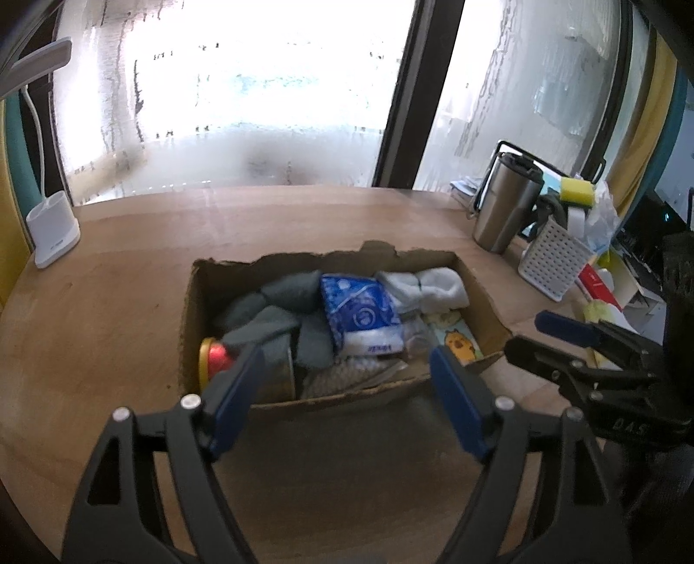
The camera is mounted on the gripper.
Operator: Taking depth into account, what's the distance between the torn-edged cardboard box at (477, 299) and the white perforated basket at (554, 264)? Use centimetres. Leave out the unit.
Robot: 22.1
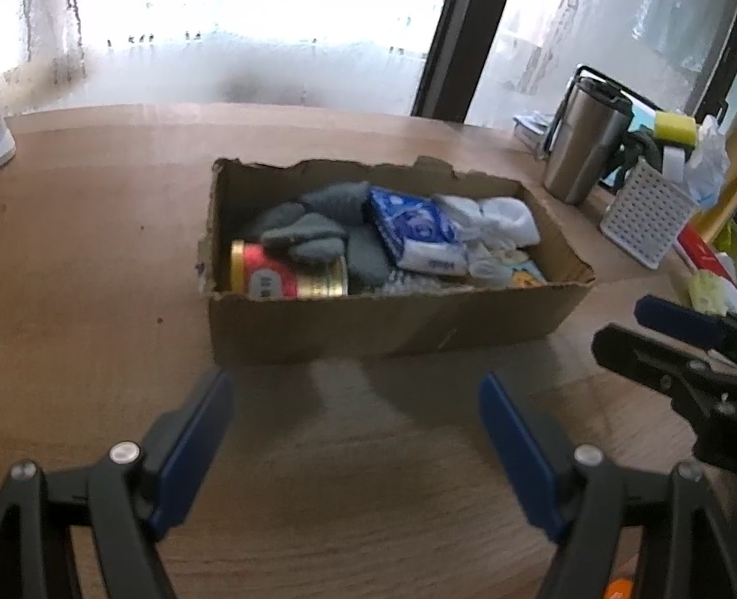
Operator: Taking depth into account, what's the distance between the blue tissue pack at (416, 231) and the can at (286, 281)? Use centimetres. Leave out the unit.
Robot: 9.0
